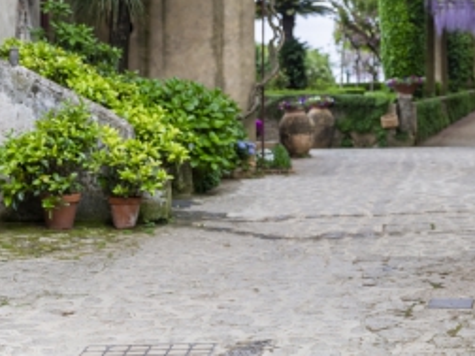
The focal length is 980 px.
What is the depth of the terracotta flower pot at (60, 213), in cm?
754.3
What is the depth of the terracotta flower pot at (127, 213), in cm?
766.0
